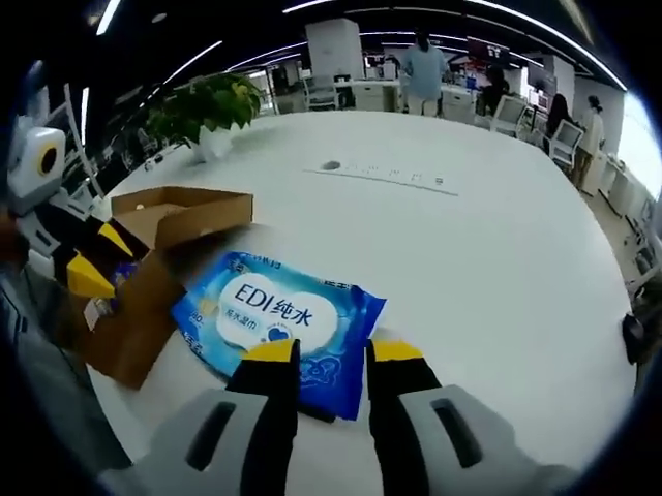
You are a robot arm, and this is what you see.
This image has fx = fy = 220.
Between the surface at (278, 132) and the surface at (409, 113), the lens is nearest to the surface at (278, 132).
Between the grey socket strip near (388, 176) and the plant near (207, 103), the lens is nearest to the grey socket strip.
Between the worktop near (475, 268) and the pack near (280, 321), the lens is nearest to the pack.
